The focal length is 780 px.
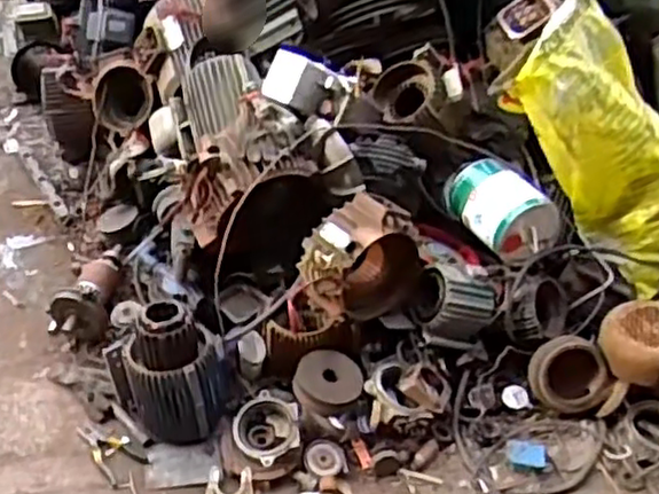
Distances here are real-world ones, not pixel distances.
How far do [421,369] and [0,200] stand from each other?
148.4 centimetres

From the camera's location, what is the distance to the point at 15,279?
7.130 feet

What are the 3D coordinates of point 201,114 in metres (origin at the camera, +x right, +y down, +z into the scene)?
(-0.325, -0.325, 1.942)

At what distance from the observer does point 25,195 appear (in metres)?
2.461

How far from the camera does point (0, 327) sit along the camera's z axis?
203.0 centimetres

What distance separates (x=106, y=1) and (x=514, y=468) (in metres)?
1.962

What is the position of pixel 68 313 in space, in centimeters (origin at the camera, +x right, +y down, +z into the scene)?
(-68.5, 17.3, 195.3)

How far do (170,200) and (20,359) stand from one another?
600 mm

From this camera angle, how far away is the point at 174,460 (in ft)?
5.568

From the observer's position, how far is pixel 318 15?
2.263m

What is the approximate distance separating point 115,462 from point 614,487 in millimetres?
1114

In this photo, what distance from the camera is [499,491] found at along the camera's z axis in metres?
1.714

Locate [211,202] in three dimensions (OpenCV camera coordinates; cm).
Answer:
(-28.2, -10.2, 181.7)

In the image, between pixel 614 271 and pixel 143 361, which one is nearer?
pixel 143 361

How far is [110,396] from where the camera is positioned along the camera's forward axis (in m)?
1.799

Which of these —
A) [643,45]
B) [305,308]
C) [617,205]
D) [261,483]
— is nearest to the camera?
[261,483]

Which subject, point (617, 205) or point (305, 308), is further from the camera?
point (617, 205)

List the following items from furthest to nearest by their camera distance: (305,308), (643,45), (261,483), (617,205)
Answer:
1. (643,45)
2. (617,205)
3. (305,308)
4. (261,483)

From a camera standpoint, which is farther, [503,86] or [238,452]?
[503,86]

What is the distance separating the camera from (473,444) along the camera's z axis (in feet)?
5.906

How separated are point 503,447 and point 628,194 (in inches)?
29.40

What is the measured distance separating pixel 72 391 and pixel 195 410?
38.6 centimetres

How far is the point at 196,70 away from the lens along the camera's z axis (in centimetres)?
199.1
